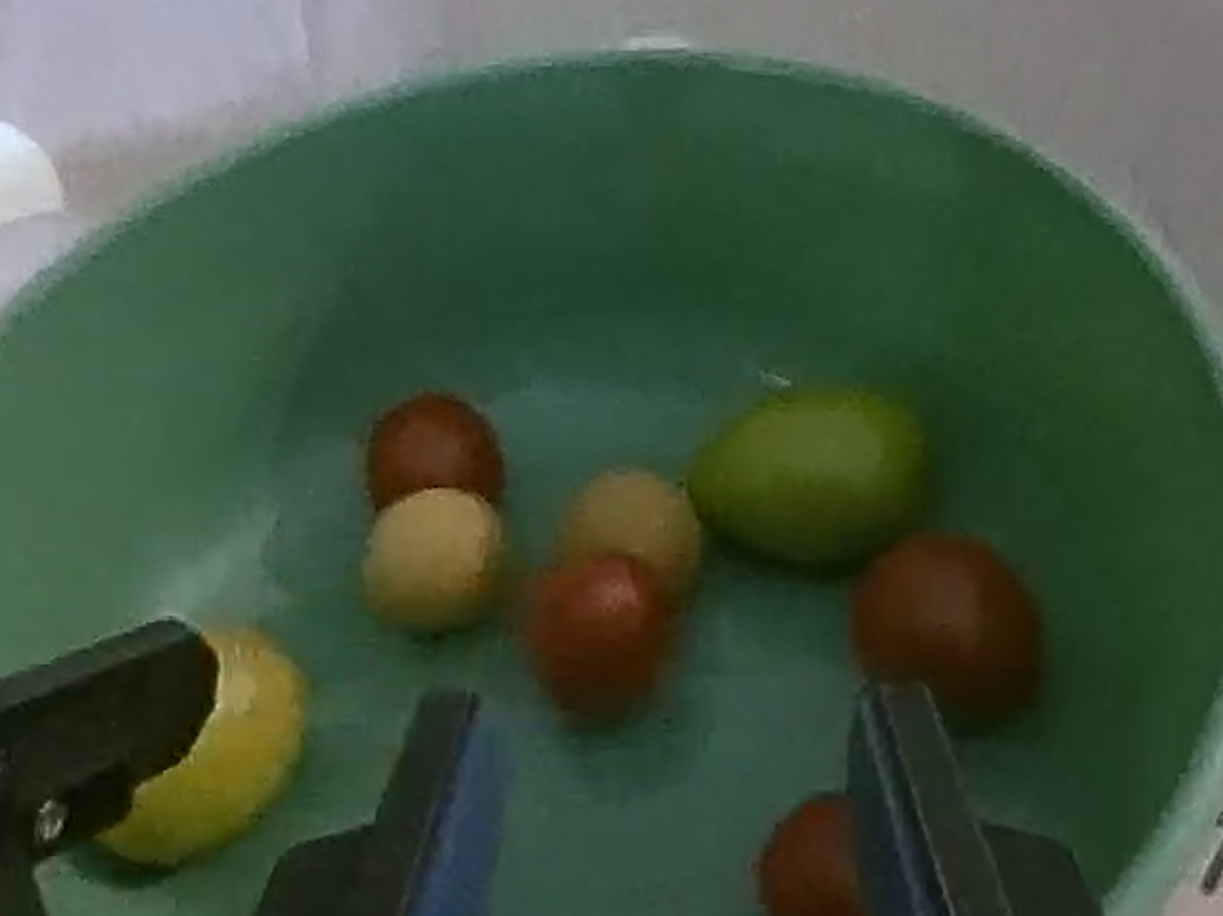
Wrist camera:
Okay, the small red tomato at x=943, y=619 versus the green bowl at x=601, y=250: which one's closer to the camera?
the small red tomato

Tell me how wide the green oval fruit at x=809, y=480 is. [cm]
around 4.3 cm

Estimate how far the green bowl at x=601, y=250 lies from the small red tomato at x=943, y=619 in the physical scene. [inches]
around 4.0 in

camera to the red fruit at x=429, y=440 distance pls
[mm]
around 260 mm

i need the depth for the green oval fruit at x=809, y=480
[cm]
around 23.6 cm

